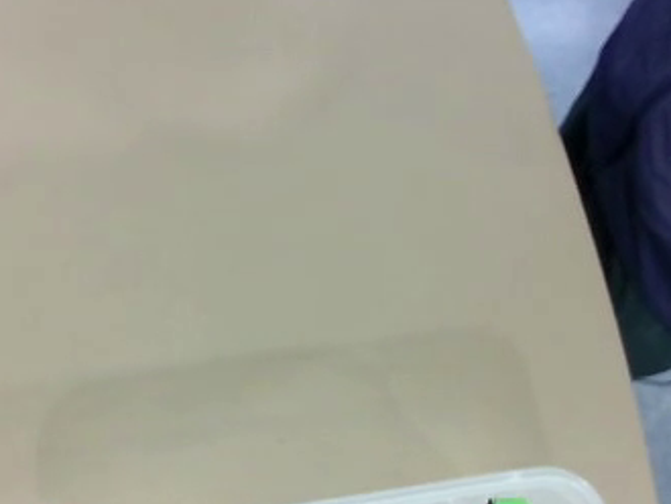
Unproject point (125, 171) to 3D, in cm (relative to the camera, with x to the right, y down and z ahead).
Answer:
(-15.3, -6.0, 52.9)

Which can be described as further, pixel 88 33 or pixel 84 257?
pixel 88 33

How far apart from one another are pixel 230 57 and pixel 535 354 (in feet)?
1.071

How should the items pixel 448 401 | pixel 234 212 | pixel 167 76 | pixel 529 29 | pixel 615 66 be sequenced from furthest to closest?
pixel 529 29, pixel 615 66, pixel 167 76, pixel 234 212, pixel 448 401

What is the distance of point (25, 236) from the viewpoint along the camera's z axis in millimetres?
501

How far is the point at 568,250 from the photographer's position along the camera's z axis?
549 millimetres

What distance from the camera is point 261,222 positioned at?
0.526 m

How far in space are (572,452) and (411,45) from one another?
0.345 meters

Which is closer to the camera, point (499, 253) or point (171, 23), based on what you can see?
point (499, 253)

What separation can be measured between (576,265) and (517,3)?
4.914 ft

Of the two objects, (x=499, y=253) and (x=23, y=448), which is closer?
(x=23, y=448)

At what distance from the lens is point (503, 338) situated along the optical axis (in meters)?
0.516

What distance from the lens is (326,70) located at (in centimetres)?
58.3

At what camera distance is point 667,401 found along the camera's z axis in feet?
4.774

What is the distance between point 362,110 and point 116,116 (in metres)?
0.189

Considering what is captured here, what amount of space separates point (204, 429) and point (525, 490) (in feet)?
0.684

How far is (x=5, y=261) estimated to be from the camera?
0.493m

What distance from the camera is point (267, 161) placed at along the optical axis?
54.6 cm

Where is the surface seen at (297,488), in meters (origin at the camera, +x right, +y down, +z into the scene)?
(-0.023, 0.151, 0.460)

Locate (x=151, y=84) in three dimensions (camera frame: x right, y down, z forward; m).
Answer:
(-0.142, -0.133, 0.561)

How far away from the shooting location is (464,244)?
0.540 metres

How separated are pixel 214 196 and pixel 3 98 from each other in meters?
0.195

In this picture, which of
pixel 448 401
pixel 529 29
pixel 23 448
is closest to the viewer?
pixel 23 448
